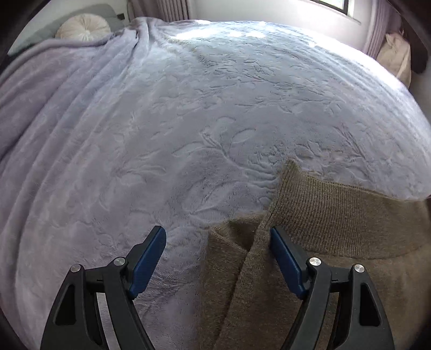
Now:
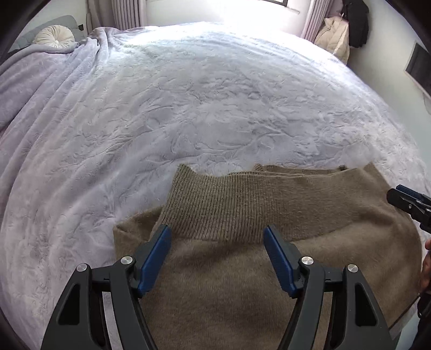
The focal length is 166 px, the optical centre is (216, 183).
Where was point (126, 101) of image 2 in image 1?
[162, 168]
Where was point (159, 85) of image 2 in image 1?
[223, 140]
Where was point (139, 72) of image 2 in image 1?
[187, 93]
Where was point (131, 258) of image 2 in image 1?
on the gripper
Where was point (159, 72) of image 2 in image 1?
[220, 101]
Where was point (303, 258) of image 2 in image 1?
on the gripper
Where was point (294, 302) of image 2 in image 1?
on the gripper
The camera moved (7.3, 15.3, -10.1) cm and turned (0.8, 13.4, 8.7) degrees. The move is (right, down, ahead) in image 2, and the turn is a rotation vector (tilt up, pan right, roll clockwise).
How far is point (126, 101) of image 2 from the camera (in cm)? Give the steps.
In image 1: (162, 168)
Lens distortion: too large to triangulate
Estimated depth ≈ 25.4 cm
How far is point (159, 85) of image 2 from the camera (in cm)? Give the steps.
In image 1: (223, 140)
Lens distortion: too large to triangulate
Estimated depth ≈ 27.8 cm
